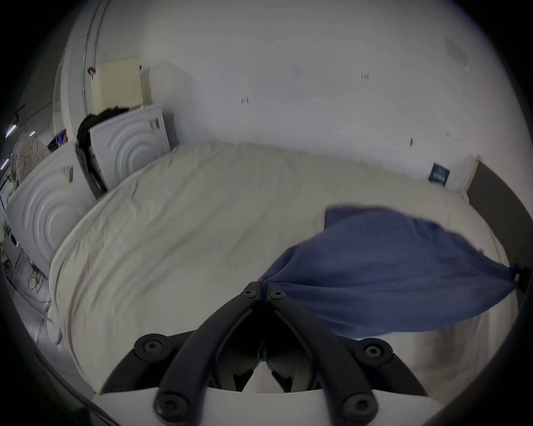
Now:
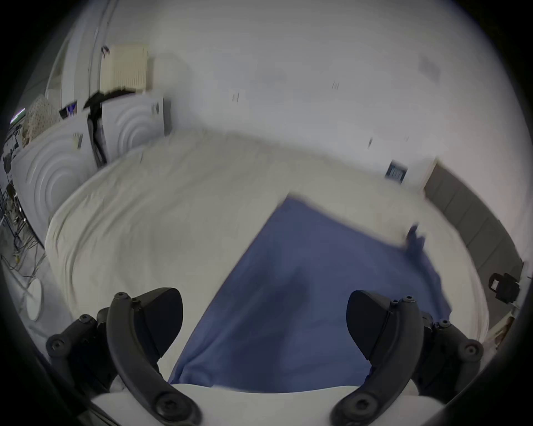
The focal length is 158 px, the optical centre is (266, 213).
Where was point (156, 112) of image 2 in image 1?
[156, 127]
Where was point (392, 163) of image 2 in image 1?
[434, 166]
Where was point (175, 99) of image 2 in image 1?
[177, 111]
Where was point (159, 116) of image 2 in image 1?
[160, 131]
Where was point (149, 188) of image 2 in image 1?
[134, 243]
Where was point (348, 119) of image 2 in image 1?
[383, 114]
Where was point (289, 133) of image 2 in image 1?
[315, 137]
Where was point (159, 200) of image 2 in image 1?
[143, 267]
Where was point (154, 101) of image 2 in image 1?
[152, 117]
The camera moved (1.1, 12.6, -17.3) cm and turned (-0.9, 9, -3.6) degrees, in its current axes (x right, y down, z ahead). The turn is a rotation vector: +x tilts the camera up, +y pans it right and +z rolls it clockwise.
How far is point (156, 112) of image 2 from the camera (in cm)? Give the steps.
Same point in image 1: (156, 127)
Lens distortion: too large to triangulate
Estimated depth ≈ 83.9 cm
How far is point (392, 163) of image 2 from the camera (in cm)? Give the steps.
Same point in image 1: (434, 166)
Lens distortion: too large to triangulate
Estimated depth ≈ 89.0 cm
